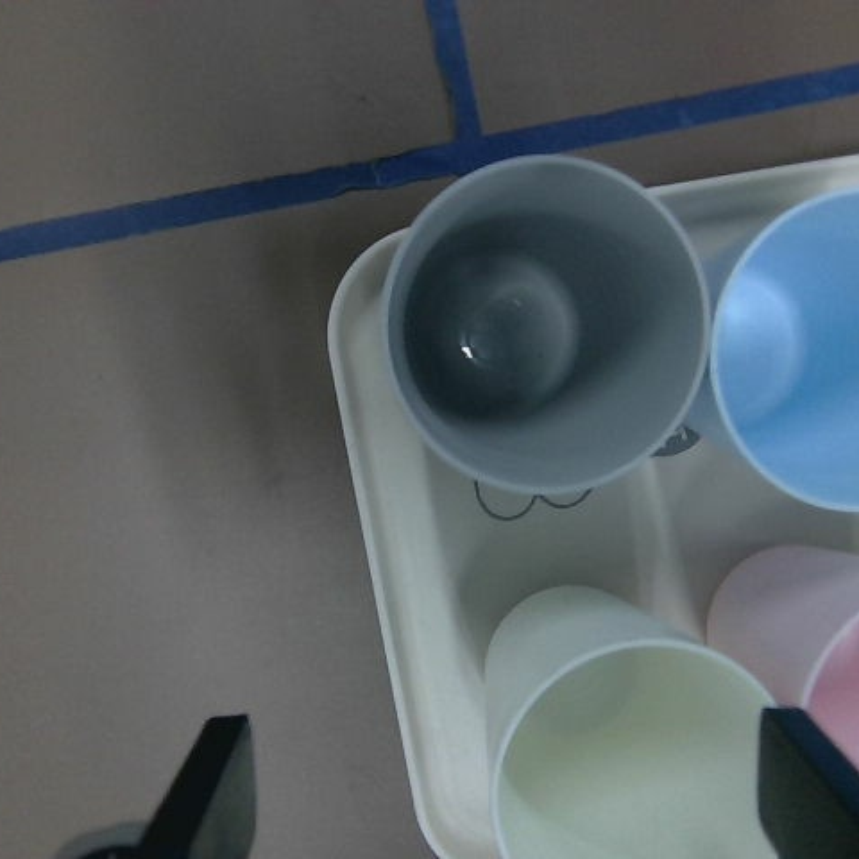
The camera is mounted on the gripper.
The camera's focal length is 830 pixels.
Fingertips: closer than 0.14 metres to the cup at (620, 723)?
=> Yes.
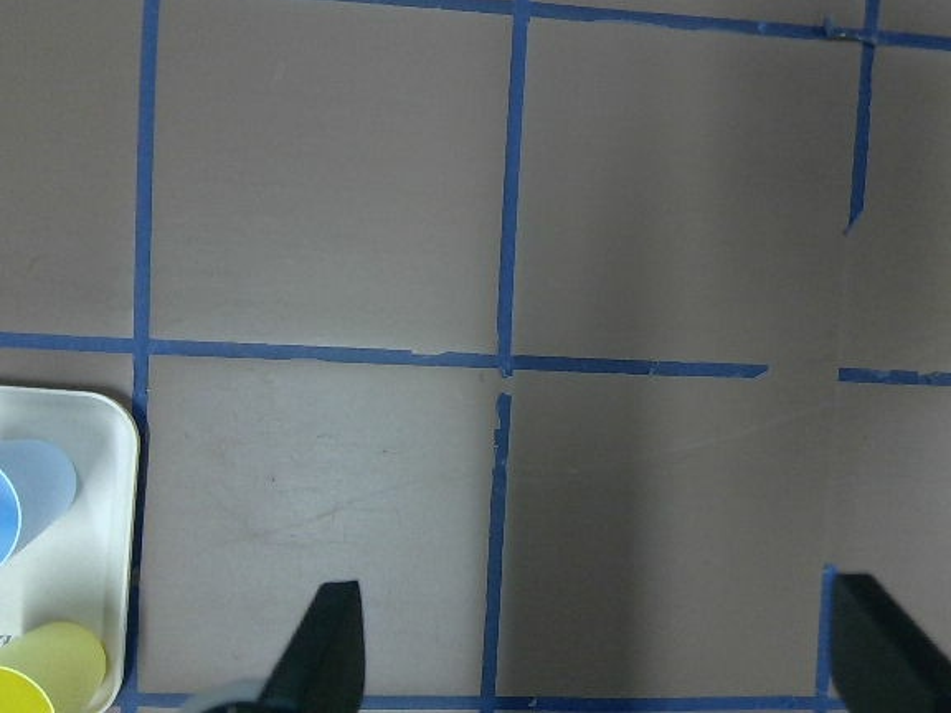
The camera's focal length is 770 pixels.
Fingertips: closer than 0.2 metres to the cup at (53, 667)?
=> No.
